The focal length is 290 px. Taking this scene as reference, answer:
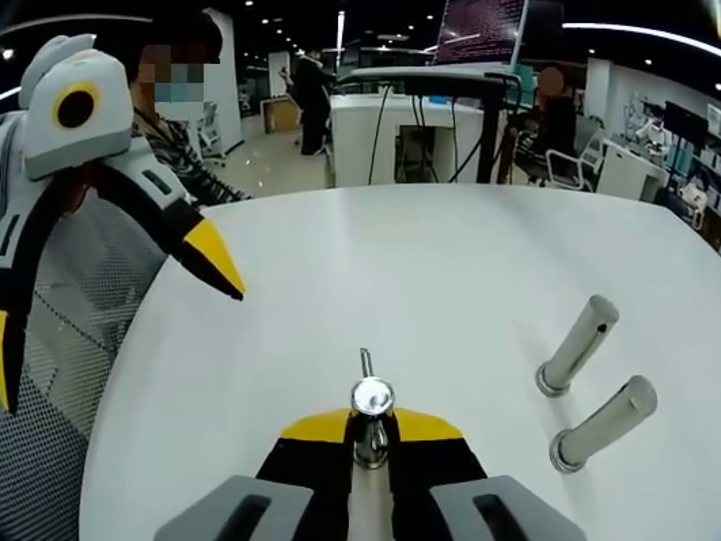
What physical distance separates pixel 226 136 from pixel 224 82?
819 mm

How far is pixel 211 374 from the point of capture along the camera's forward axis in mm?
155

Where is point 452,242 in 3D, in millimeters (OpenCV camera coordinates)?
(89, -27, 268)

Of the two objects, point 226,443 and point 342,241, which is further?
point 342,241

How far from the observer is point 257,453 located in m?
0.116

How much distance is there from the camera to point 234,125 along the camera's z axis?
11.812 feet

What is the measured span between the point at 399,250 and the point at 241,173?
3.272 meters

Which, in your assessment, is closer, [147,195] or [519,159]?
[147,195]

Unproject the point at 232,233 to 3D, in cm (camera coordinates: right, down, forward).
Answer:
(-14.2, -4.3, 29.9)

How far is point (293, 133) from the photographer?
478.2 cm

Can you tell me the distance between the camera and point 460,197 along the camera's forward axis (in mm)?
359

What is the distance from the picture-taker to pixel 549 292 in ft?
0.676

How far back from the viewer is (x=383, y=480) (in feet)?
0.351

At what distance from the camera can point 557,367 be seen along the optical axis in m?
0.129

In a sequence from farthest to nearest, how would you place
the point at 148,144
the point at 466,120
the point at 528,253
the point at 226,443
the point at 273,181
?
1. the point at 273,181
2. the point at 466,120
3. the point at 528,253
4. the point at 148,144
5. the point at 226,443

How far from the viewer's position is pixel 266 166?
3.120 metres

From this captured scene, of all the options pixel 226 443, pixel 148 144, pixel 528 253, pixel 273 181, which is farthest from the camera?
pixel 273 181

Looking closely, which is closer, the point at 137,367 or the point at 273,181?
the point at 137,367

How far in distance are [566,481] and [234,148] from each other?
484.0 centimetres

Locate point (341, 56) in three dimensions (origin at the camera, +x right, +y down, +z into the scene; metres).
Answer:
(-0.317, -3.727, 3.994)

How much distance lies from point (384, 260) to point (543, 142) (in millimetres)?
1908

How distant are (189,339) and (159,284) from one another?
0.311 ft

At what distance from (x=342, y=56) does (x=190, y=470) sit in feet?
17.922
